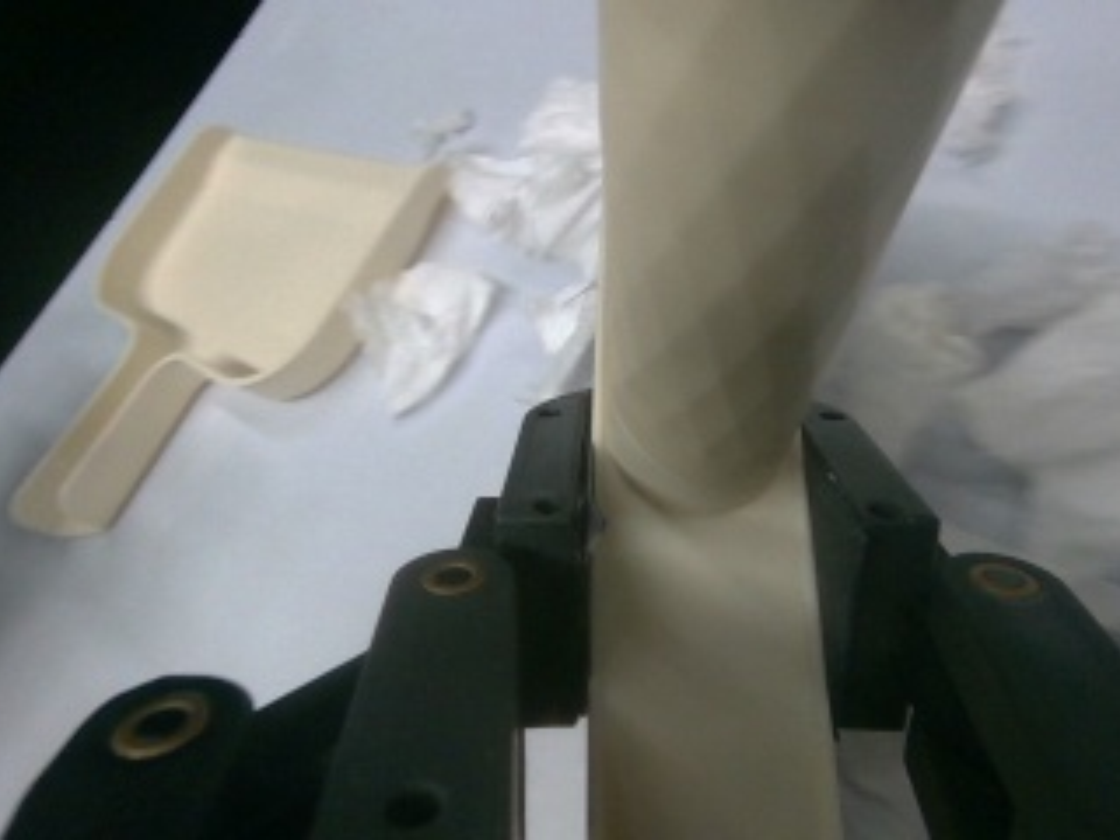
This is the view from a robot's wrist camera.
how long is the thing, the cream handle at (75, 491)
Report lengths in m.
Probably 0.080 m.
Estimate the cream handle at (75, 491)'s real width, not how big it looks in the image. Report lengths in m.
0.032 m wide.
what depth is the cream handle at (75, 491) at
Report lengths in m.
Somewhere near 0.270 m.
